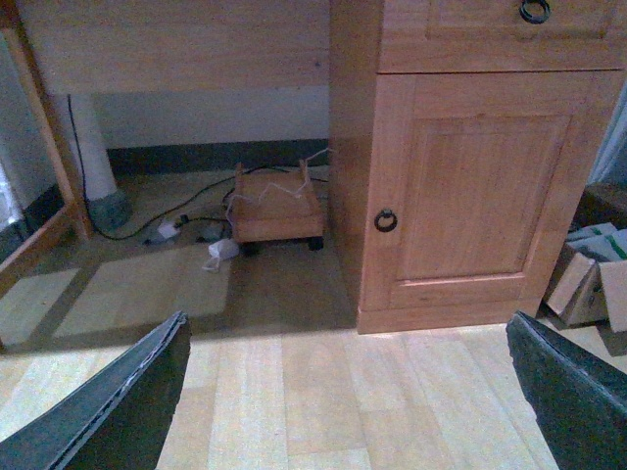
Operator: Let me know whether the spot at pixel 433,175 is farther from the camera than 60 inches.
Robot: no
Operator: checking depth order, the spot at pixel 333,301 or the spot at pixel 432,100 nearer the camera?
Robot: spot at pixel 432,100
Operator: Is the spot at pixel 585,141 nearer to the point the photo was taken from than the spot at pixel 470,323?
Robot: yes
Operator: Estimate the camera's range to the spot at pixel 553,192. I need it in inches. Just the number.
Robot: 28.9
